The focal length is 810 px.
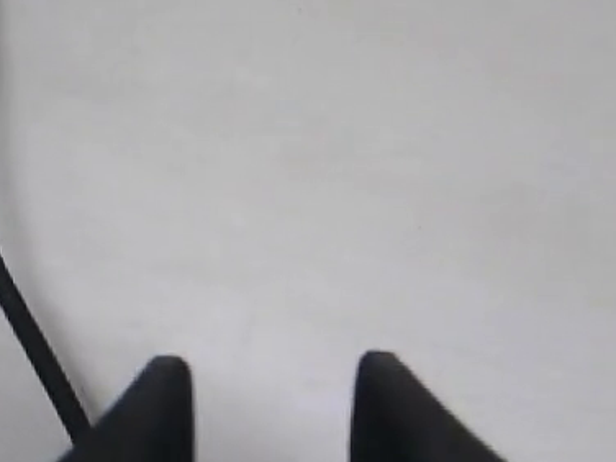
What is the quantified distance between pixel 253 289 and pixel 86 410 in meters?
0.063

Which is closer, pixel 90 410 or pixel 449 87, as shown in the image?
pixel 90 410

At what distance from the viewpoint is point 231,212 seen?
0.849 feet

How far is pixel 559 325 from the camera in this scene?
263 millimetres

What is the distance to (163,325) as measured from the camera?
249 mm

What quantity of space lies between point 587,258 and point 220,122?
12.6 cm

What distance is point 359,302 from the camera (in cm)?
25.7

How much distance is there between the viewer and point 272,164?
0.263 metres

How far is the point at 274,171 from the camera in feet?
0.862

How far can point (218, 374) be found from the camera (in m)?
0.248

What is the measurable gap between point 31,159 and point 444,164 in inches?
5.29

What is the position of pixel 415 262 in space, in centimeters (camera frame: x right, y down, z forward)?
(3.4, 1.0, 26.2)

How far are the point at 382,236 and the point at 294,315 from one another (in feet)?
0.126

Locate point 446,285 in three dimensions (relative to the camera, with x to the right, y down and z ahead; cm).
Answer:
(4.4, 1.7, 26.1)

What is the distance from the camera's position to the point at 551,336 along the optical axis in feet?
0.859

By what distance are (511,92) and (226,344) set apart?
12.7cm

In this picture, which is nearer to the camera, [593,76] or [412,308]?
[412,308]

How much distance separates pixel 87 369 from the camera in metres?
0.244

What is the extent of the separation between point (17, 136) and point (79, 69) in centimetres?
3.0

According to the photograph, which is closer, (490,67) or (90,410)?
(90,410)

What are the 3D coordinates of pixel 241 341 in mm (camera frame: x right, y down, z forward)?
(-21, 34, 251)
